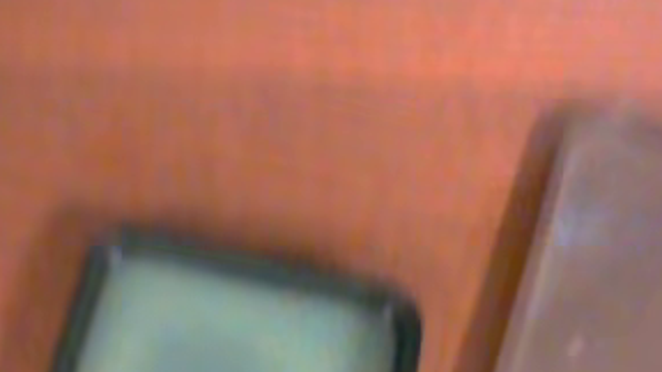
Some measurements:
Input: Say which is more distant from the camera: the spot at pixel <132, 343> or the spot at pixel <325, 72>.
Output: the spot at pixel <325, 72>
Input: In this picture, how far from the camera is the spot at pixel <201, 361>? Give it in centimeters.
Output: 39.1 centimetres
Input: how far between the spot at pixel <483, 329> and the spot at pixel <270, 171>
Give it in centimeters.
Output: 15.2 centimetres
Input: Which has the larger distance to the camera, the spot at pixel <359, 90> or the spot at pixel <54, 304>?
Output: the spot at pixel <359, 90>
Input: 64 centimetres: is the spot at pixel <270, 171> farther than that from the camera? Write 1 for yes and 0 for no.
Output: 0
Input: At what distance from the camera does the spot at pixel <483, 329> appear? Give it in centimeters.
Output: 42.5 centimetres
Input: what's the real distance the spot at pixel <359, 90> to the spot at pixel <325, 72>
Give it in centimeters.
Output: 2.5 centimetres
